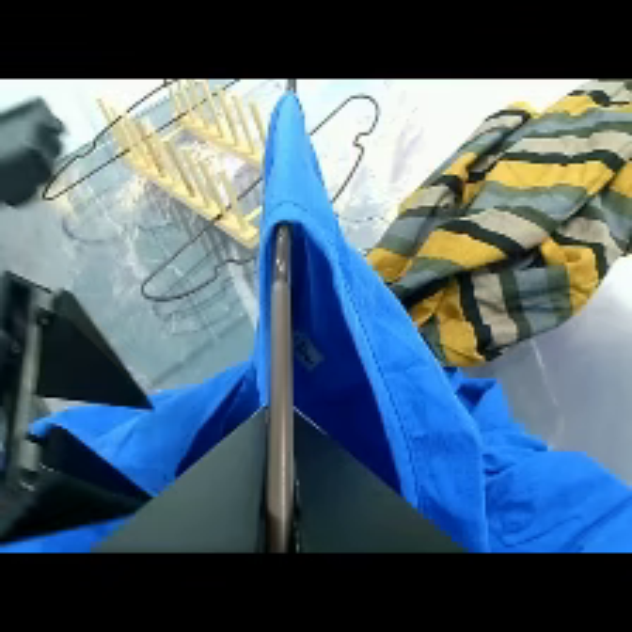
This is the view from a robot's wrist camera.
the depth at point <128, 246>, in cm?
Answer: Point <128, 246> sits about 84.7 centimetres away.
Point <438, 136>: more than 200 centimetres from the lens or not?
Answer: No.
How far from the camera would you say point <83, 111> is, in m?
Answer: 1.090 metres from the camera.
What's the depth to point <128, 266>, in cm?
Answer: Looks like 81.9 centimetres.
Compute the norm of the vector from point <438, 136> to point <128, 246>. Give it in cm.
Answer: Looks like 42.4 centimetres.
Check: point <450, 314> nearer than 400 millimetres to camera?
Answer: No.
